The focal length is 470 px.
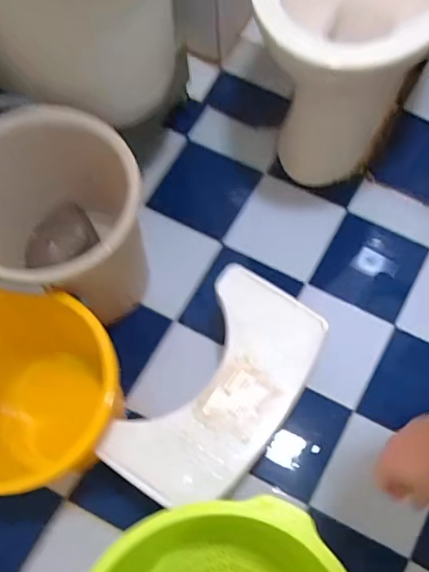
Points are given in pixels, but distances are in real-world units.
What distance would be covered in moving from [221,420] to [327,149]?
35.07 inches

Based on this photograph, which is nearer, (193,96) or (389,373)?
(389,373)

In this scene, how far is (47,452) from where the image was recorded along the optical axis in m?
0.859

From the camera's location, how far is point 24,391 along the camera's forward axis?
0.848m

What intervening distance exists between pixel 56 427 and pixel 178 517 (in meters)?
0.411

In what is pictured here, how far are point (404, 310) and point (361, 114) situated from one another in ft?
1.831

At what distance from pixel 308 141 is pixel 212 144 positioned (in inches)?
10.49

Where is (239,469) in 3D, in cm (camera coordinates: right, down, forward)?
(3.8, 28.2, 66.7)

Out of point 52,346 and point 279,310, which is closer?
point 279,310

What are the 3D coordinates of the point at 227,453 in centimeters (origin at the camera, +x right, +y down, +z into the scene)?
(2.0, 26.1, 68.1)

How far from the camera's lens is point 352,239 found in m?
1.090

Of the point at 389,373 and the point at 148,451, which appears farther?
the point at 389,373

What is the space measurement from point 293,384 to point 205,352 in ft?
0.886

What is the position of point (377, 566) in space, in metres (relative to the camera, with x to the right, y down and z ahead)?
(0.292, 0.499, 0.729)

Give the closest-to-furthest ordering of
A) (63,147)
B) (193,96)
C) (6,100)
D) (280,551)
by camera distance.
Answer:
(280,551) < (6,100) < (63,147) < (193,96)

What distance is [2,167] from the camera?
3.069ft

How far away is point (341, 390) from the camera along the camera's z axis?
0.894 m

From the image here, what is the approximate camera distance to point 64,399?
0.898m

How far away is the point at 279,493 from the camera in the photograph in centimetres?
80.0

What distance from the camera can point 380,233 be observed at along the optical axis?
106.9cm

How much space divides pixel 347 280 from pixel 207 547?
2.170 feet

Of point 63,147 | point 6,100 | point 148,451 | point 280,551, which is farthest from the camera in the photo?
point 63,147

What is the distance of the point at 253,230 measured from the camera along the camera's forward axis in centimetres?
108.4
